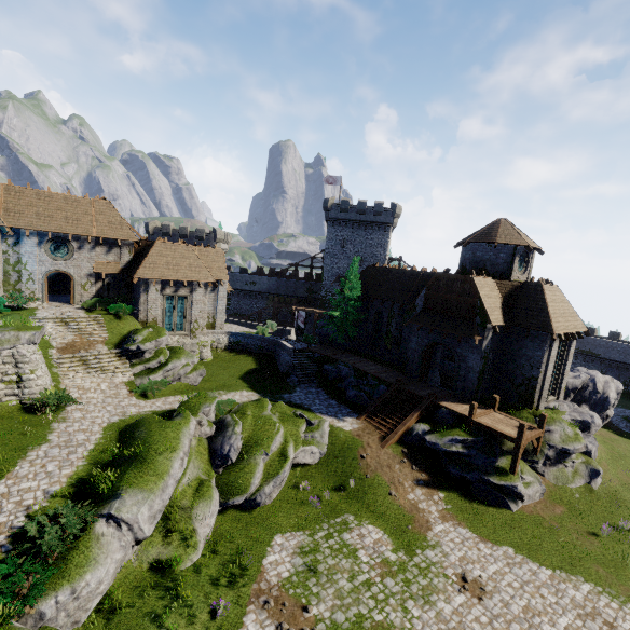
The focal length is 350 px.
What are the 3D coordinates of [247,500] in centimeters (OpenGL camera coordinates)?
(-341, -943, -1752)

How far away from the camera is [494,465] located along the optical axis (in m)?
20.6

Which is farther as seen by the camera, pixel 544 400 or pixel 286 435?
pixel 544 400

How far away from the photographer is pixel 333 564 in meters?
14.9

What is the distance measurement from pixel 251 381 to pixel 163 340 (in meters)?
8.01

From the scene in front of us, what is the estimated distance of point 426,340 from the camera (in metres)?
27.9

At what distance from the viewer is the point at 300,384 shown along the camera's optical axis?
3059cm

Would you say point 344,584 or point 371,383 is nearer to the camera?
point 344,584

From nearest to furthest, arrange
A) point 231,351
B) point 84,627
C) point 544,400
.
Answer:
point 84,627 < point 544,400 < point 231,351

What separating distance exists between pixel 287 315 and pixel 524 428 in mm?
43290

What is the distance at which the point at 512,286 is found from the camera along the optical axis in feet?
86.6

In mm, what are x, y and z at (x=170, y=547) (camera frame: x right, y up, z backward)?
(-5863, -9497, -14062)

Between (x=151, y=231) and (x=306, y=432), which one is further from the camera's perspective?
(x=151, y=231)

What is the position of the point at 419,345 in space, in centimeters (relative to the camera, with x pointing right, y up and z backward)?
(863, -256, -2845)

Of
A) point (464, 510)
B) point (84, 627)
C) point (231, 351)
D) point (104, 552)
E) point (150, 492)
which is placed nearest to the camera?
point (84, 627)

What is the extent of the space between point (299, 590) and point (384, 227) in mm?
47142

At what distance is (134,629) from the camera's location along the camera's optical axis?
36.5 feet

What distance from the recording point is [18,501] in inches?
515

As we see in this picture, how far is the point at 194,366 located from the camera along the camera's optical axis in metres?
27.6

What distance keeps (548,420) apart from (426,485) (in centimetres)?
992

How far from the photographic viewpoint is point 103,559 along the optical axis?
11.9m

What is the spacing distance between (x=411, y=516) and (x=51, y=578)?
15522 millimetres

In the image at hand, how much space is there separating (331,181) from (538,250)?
34.2 metres
